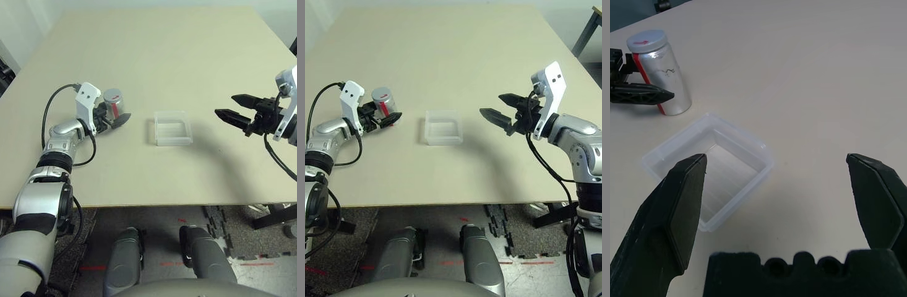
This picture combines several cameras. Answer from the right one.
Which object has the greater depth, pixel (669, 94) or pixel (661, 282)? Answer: pixel (669, 94)
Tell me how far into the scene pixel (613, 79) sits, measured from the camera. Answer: 31.1 cm
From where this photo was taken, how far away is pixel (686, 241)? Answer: 9.0 cm
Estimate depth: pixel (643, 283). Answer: 6.7 cm
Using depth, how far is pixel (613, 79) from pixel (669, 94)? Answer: 7.2 cm
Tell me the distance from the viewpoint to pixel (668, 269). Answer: 8.0 cm
